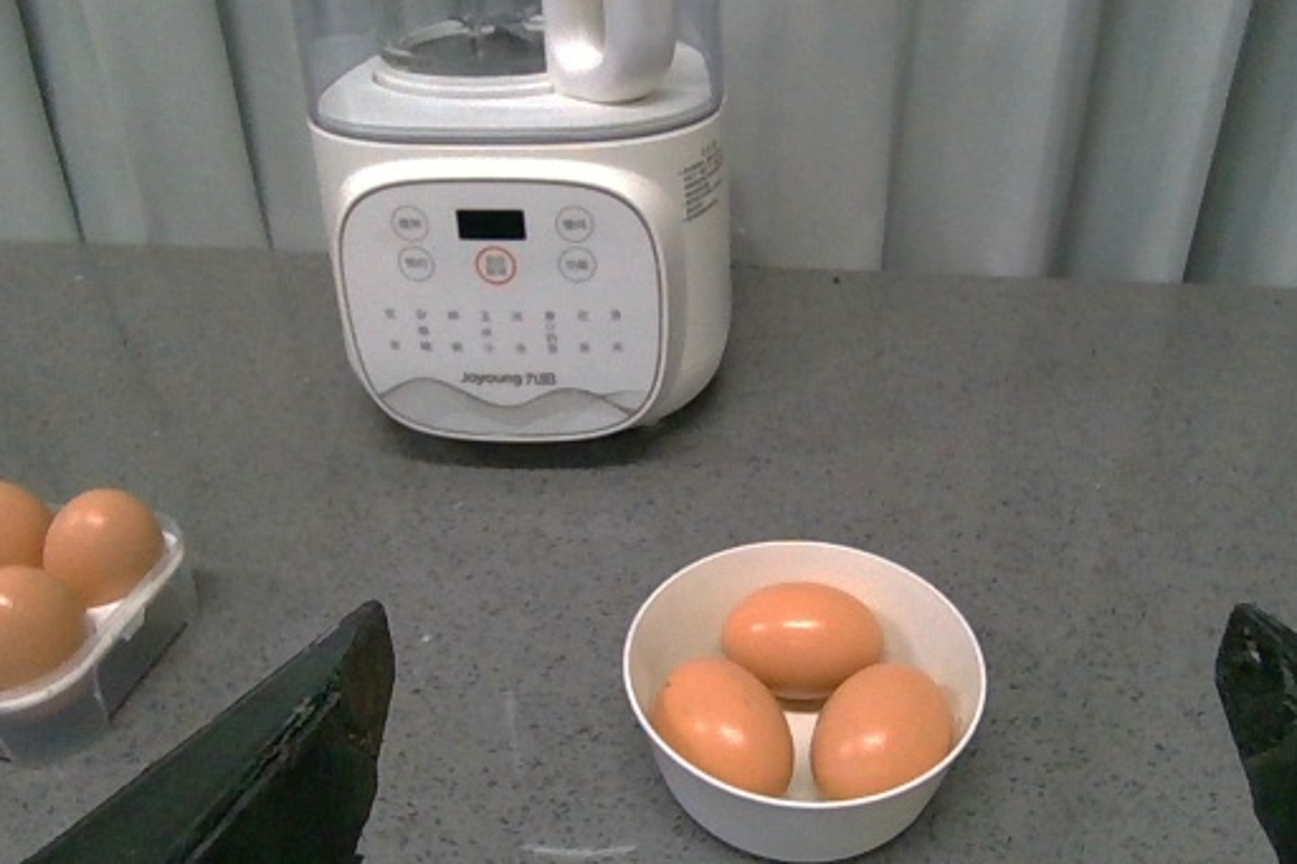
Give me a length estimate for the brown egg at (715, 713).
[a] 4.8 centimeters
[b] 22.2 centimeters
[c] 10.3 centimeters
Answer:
[a]
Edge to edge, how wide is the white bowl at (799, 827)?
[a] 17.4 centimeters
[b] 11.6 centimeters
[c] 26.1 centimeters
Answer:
[b]
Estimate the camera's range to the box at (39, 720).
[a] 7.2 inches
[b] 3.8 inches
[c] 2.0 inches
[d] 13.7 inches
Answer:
[d]
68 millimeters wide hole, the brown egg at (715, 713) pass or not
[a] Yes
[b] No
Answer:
[a]
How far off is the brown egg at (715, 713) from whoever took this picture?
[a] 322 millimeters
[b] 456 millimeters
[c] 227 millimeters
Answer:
[a]
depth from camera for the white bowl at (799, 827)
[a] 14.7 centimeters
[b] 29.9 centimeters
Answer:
[b]
